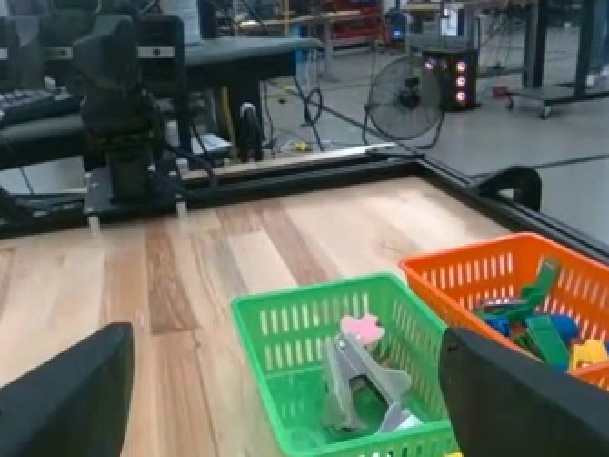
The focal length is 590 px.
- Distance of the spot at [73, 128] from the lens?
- Approximately 98.0 centimeters.
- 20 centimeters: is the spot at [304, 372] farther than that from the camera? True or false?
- true
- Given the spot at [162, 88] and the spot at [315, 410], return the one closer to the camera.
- The spot at [315, 410], it seems.
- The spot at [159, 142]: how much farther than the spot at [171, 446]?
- Roughly 36.1 centimeters farther from the camera.
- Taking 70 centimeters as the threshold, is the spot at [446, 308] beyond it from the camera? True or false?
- false
